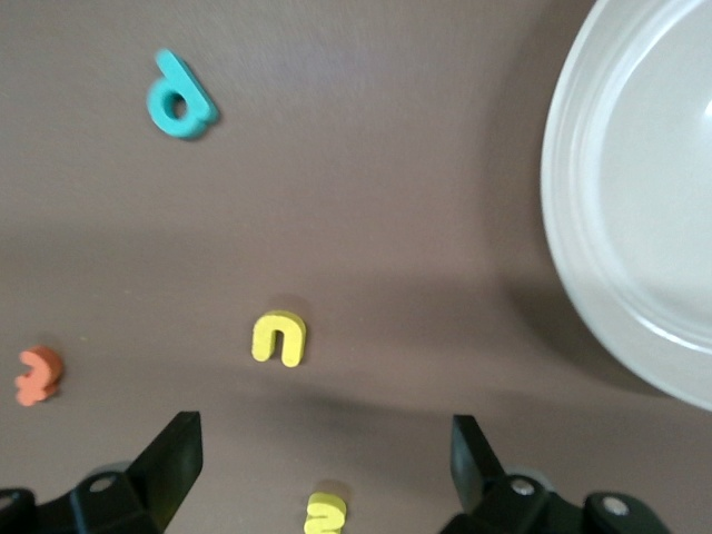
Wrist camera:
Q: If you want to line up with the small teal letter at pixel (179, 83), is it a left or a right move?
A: Left.
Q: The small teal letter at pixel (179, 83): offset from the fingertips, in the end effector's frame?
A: 6.4 cm left / 13.5 cm up / 3.2 cm forward.
